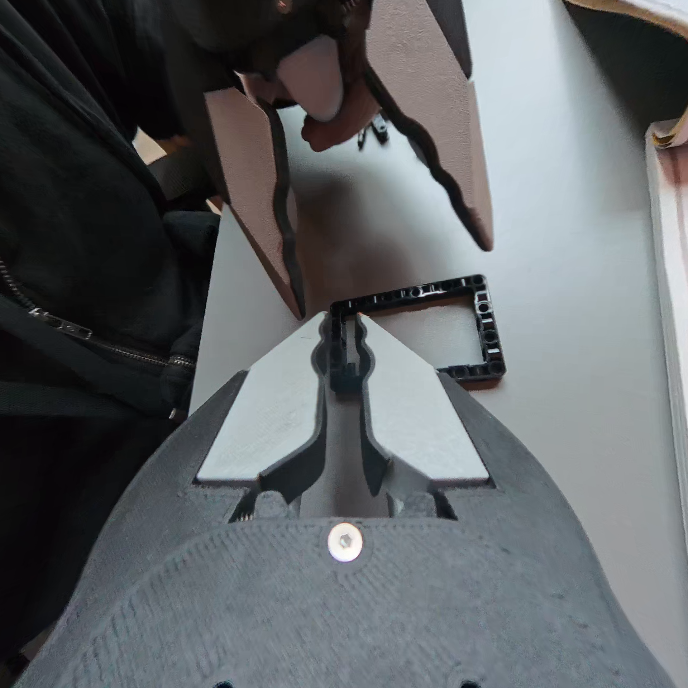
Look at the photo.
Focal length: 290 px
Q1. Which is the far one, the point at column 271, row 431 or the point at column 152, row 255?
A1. the point at column 152, row 255

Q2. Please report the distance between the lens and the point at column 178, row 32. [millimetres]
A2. 110 mm

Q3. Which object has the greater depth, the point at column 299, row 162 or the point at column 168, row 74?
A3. the point at column 299, row 162

